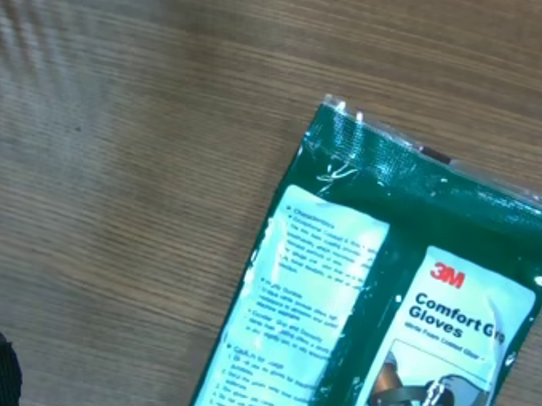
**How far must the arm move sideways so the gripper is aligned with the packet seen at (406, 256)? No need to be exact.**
Estimate: 0.06 metres right.

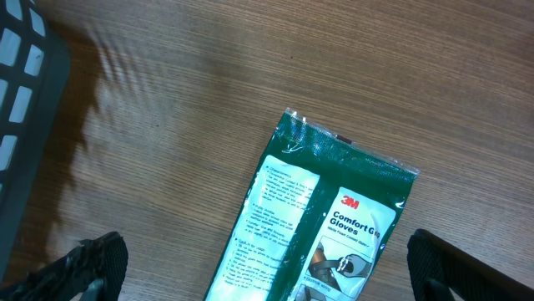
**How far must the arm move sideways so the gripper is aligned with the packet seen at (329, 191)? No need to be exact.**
Estimate: 0.06 metres right.

